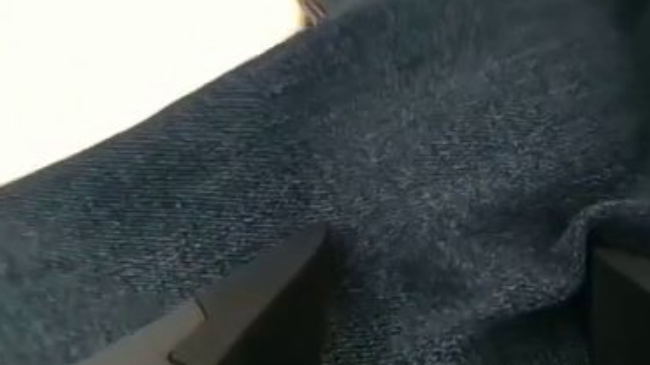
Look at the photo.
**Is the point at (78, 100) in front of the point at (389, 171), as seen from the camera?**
No

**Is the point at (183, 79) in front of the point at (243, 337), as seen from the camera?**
No

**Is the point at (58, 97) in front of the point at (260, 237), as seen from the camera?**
No

